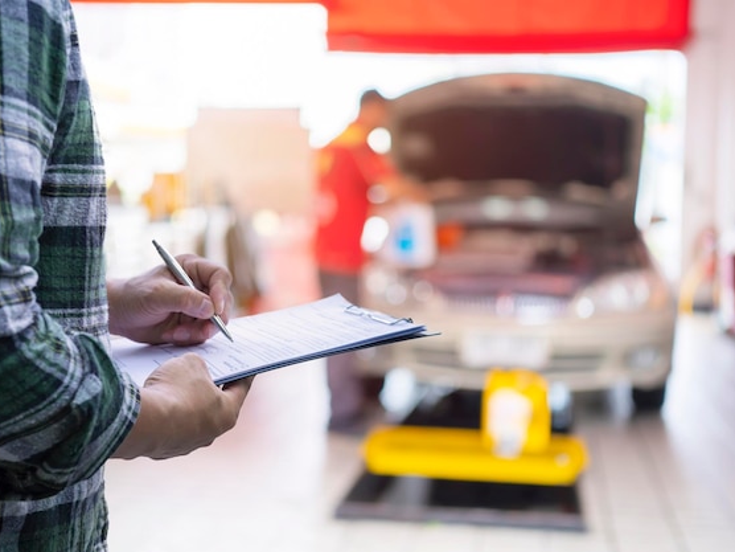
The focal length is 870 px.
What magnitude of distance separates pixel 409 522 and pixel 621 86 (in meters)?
2.55

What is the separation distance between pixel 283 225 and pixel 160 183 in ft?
8.14

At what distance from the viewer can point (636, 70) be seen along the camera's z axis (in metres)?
8.52

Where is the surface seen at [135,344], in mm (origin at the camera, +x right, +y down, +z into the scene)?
(-279, 83, 1052)

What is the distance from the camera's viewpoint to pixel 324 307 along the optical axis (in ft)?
3.66

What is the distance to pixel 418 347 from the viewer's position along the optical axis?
429 cm

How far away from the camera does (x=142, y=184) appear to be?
6754mm

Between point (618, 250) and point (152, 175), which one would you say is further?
point (152, 175)

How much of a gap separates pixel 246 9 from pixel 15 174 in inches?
255

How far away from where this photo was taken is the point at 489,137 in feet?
16.7

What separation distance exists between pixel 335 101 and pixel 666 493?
5.18m

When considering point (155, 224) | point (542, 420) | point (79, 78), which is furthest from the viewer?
point (155, 224)

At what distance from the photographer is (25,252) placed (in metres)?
0.67

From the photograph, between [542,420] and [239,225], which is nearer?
[542,420]

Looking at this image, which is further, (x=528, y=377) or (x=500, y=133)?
(x=500, y=133)

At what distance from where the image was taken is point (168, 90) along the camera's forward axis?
25.8 ft

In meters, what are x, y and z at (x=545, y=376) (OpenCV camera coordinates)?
(0.85, 0.48, 4.17)

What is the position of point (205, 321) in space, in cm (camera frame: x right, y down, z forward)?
(-19, 5, 103)

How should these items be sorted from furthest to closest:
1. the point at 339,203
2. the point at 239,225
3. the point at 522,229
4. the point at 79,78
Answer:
the point at 239,225 → the point at 522,229 → the point at 339,203 → the point at 79,78

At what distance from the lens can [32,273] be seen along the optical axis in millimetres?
690

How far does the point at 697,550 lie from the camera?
290 cm

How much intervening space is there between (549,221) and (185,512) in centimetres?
287

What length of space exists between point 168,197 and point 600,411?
380 centimetres
